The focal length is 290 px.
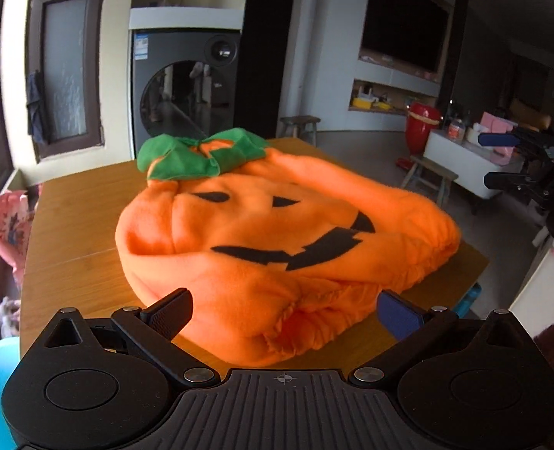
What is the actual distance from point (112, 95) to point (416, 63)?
3.444 m

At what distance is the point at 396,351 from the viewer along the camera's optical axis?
0.071 meters

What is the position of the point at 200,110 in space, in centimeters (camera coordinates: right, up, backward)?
(-45.1, 67.3, -157.5)

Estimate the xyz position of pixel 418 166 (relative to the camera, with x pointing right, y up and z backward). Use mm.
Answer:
(1001, 416, -1847)

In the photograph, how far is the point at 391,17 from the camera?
7.900ft

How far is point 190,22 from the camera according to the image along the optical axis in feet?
4.174

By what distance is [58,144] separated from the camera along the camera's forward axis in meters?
1.270

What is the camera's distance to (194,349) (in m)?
0.207

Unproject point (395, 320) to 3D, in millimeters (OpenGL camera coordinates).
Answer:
(52, -42, -115)

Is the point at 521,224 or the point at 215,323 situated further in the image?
the point at 521,224

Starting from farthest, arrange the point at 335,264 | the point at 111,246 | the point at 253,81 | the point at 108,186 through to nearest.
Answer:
the point at 253,81 > the point at 108,186 > the point at 111,246 > the point at 335,264

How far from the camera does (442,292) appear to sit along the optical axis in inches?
11.60

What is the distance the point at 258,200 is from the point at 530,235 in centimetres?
259.7

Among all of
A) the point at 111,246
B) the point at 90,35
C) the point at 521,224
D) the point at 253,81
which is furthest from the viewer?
the point at 521,224

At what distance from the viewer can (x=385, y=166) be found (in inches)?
87.98

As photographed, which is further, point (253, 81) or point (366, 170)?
point (366, 170)

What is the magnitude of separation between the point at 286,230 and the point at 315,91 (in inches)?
98.46

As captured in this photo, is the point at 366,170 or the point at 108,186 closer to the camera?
the point at 108,186

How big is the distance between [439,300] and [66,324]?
33.4 centimetres

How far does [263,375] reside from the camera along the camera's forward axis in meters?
0.061

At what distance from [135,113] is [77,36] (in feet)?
2.021

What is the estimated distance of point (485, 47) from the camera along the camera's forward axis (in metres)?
3.539

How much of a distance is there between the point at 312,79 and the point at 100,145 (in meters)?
1.847
